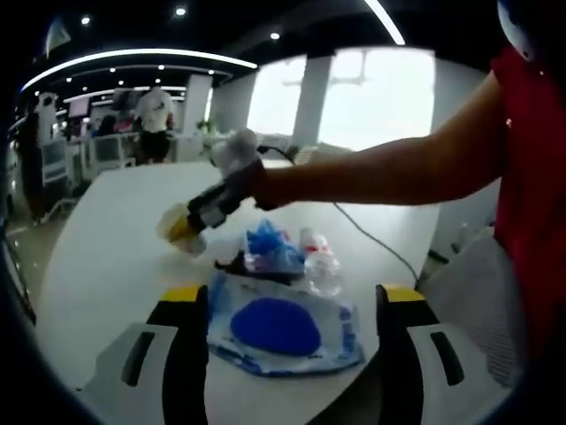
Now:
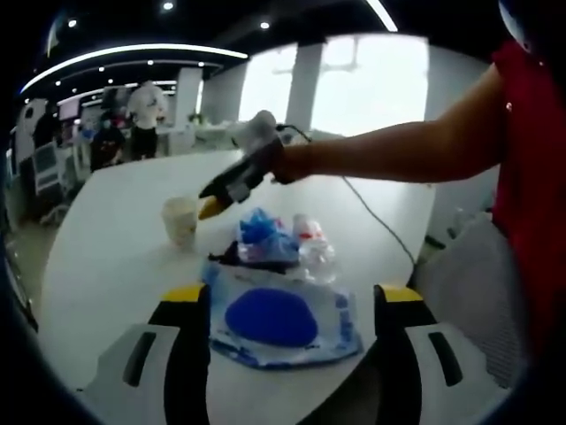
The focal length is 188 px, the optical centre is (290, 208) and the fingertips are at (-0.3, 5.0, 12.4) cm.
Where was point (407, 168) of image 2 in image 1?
[402, 187]
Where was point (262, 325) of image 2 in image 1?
[266, 334]
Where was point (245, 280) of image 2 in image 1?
[251, 289]
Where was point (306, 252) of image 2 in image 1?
[311, 265]
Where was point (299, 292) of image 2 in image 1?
[303, 303]
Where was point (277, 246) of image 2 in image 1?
[283, 258]
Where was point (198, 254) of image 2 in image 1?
[204, 262]
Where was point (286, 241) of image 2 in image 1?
[293, 253]
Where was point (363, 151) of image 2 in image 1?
[357, 170]
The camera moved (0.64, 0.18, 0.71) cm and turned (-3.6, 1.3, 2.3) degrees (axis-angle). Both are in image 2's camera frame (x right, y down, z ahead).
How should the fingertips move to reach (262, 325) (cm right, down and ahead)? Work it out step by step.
In image 1: (266, 334)
Lens distortion: too large to triangulate
Depth by eye ≈ 19.1 cm
Right of the camera ≈ -3.4 cm
Down from the camera ≈ 14.0 cm
From the fingertips = (right, down, depth) − fingertips = (-3.4, 14.0, 19.1) − (-0.3, 5.0, 12.4) = (-3.1, 9.0, 6.7) cm
Between the fingers? no
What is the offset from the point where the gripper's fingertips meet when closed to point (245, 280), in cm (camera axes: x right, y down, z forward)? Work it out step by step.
In image 1: (251, 289)
Lens distortion: small
With the camera's turn undone = (251, 289) rotated by (3.6, -1.3, -2.3) degrees = (251, 277)
Shift in x = 251 − 245 = 6 px, too small to triangulate
Depth by eye ≈ 23.9 cm
Right of the camera ≈ -6.2 cm
Down from the camera ≈ 9.9 cm
From the fingertips = (right, down, depth) − fingertips = (-6.2, 9.9, 23.9) − (-0.3, 5.0, 12.4) = (-5.9, 4.9, 11.5) cm
Between the fingers? no
